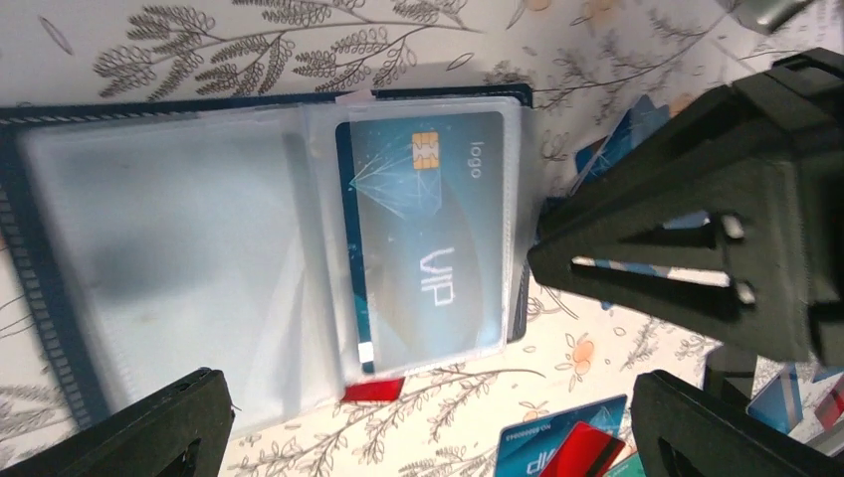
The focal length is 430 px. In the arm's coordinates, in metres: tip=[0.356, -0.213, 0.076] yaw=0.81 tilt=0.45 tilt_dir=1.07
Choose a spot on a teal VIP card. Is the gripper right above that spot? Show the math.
Teal VIP card: at (428, 234)
Going straight down, the gripper lands at: (364, 298)
Gap right in the image ≈ 0.022 m
Gap up in the image ≈ 0.019 m
Image right, in the arm's axes = (cos(yaw), sin(yaw)) = (cos(0.81), sin(0.81)) = (0.689, 0.724)
Image up, in the arm's axes = (-sin(yaw), cos(yaw)) = (-0.724, 0.689)
Move = gap right × image right + gap up × image up = 0.022 × (0.689, 0.724) + 0.019 × (-0.724, 0.689) = (0.001, 0.029) m
Goal = tip + move = (0.356, -0.213) + (0.001, 0.029) = (0.357, -0.184) m
Length of the move = √(0.001² + 0.029²) = 0.029 m
Lined up (within 0.02 m)? 0.029 ≥ 0.02, so no
